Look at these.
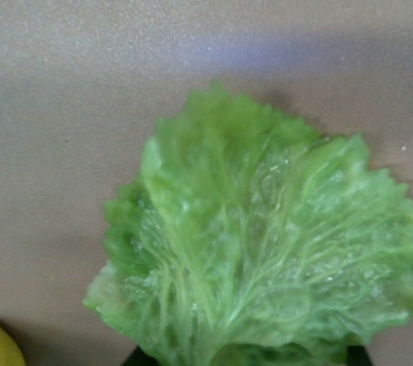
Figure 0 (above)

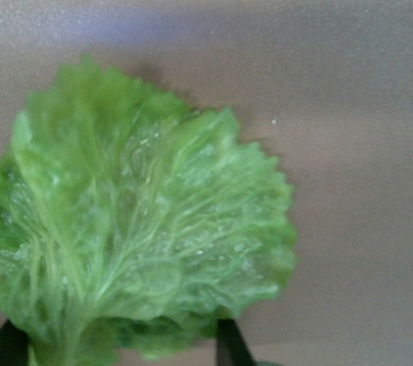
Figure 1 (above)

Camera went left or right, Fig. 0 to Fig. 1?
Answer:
Right
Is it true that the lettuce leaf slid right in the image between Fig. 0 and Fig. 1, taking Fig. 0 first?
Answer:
No
